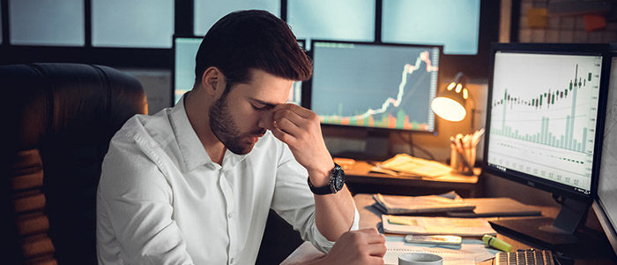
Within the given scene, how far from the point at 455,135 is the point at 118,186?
180 centimetres

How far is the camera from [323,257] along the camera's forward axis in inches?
47.5

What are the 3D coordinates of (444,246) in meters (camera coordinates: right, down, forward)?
(0.31, 0.26, 1.37)

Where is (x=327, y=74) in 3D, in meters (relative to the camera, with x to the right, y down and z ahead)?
(0.08, -0.25, 2.60)

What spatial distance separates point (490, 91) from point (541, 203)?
636 millimetres

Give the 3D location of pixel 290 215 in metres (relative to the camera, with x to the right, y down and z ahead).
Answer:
(-0.05, 0.21, 1.52)

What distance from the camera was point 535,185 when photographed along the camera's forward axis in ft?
5.07

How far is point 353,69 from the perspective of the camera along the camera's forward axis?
2.56 meters

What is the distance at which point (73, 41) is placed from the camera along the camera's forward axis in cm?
320

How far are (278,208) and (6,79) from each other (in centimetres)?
71

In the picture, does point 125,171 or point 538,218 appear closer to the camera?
point 125,171

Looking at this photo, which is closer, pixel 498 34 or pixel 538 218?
pixel 538 218

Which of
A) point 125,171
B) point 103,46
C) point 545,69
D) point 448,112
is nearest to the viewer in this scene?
point 125,171

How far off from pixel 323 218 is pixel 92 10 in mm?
2284

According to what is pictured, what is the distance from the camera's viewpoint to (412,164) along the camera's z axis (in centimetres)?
241

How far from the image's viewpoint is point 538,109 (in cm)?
154

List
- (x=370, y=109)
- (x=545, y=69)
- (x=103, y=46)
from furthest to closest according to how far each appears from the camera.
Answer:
1. (x=103, y=46)
2. (x=370, y=109)
3. (x=545, y=69)

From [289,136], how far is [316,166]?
10 centimetres

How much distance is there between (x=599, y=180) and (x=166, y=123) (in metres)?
0.97

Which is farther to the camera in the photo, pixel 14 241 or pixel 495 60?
pixel 495 60

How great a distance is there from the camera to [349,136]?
9.14 ft

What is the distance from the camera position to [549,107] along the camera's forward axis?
1.50m

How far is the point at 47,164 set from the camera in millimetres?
1268
